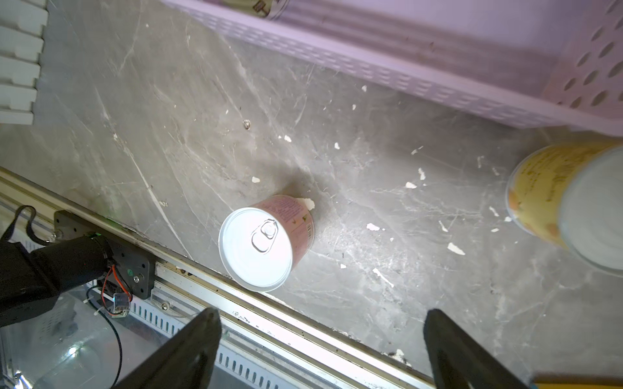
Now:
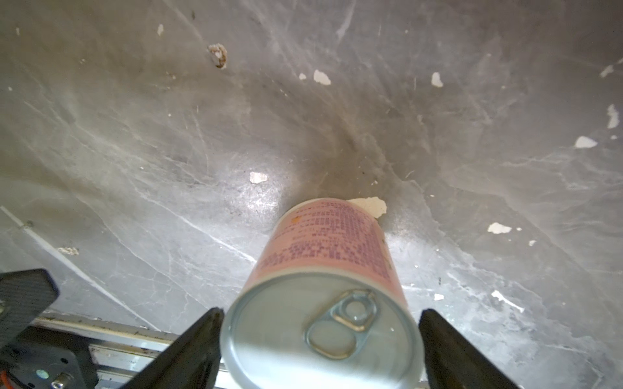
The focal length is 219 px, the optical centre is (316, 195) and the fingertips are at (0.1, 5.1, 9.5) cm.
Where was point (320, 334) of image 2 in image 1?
[257, 240]
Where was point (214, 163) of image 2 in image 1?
[237, 170]
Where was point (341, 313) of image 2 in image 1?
[265, 230]
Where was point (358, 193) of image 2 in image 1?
[300, 195]
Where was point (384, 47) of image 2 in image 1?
[314, 129]
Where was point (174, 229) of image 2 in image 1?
[213, 200]
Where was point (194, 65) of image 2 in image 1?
[237, 127]
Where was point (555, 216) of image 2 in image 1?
[402, 224]
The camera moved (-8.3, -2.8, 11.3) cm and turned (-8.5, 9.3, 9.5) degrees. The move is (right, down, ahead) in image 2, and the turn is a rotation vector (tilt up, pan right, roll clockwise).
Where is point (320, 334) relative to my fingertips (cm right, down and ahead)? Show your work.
In image 1: (257, 240)
Lens distortion: small
Corrected for the turn = (257, 240) rotated by (8.5, -9.3, -9.5) degrees = (225, 221)
Shift in y = 221 − 334 = -113 px
Pixels from centre = 221 − 195 = 26 px
Depth = (focal length × move down − pixels from centre × move ahead) / shift = (219 × (-2.8) − 26 × 11.3) / (-113) = (-613.2 − 293.8) / (-113) = -907 / (-113) = 8.0 cm
Right of the camera ≈ 0.1 cm
Down from the camera ≈ 4.8 cm
Offset = (right, down, depth) − fingertips = (0.1, 4.8, 8.0) − (0.1, 5.1, 9.5) = (0.0, -0.3, -1.5) cm
Between the fingers? yes
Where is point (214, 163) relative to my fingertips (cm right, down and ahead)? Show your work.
In image 1: (237, 170)
Lens distortion: small
Corrected for the turn = (237, 170) rotated by (8.5, -9.3, -9.5) degrees = (185, 151)
Shift in x = 185 − 214 = -29 px
Pixels from centre = 185 − 316 = -131 px
Depth = (focal length × move right − pixels from centre × move ahead) / shift = (219 × (-8.3) − (-131) × 11.3) / (-29) = (-1817.7 − (-1480.3)) / (-29) = -337.4 / (-29) = 11.6 cm
Right of the camera = (x − centre x) × depth / focal length = (214 − 316) × 11.6 / 219 = -5.4 cm
Down from the camera = (y − centre y) × depth / focal length = (163 − 195) × 11.6 / 219 = -1.7 cm
Offset = (right, down, depth) − fingertips = (-5.4, -1.7, 11.6) − (0.1, 5.1, 9.5) = (-5.5, -6.8, 2.1) cm
Between the fingers? no
